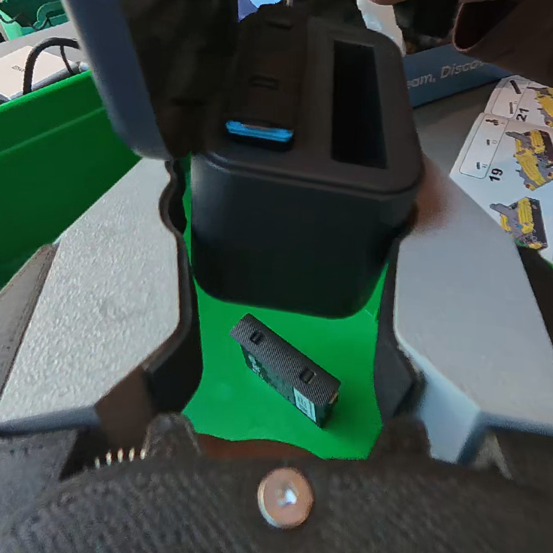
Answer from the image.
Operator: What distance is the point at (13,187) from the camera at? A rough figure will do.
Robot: 29 cm
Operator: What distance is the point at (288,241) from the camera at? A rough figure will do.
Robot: 10 cm
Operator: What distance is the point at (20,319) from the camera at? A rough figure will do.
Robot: 8 cm
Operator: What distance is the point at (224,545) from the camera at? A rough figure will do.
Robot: 5 cm
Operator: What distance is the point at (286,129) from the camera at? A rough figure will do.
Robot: 8 cm
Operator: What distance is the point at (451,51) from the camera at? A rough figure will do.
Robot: 34 cm
